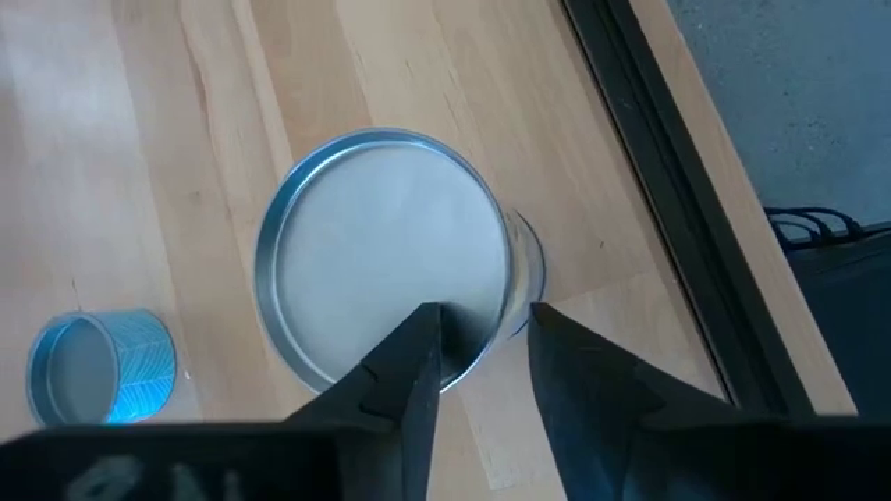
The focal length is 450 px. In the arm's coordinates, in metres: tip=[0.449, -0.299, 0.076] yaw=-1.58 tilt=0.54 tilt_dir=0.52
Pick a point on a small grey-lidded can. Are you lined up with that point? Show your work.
Small grey-lidded can: at (103, 354)
Where the gripper would land: (488, 324)
Offset right in the image ≈ -0.209 m
Offset up in the image ≈ -0.023 m
Image right, in the arm's axes = (cos(yaw), sin(yaw)) = (cos(-1.58), sin(-1.58)) = (-0.009, -1.000)
Image up, in the arm's axes = (-sin(yaw), cos(yaw)) = (1.000, -0.009)
Move = offset right * image right + offset up * image up = -0.209 * (-0.009, -1.000) + (-0.023) * (1.000, -0.009) = (-0.021, 0.209) m
Goal = tip + move = (0.449, -0.299) + (-0.021, 0.209) = (0.428, -0.090) m
Distance to move = sqrt((-0.021)^2 + 0.209^2) = 0.210 m
Lined up (within 0.02 m)? 0.210 >= 0.02, so no
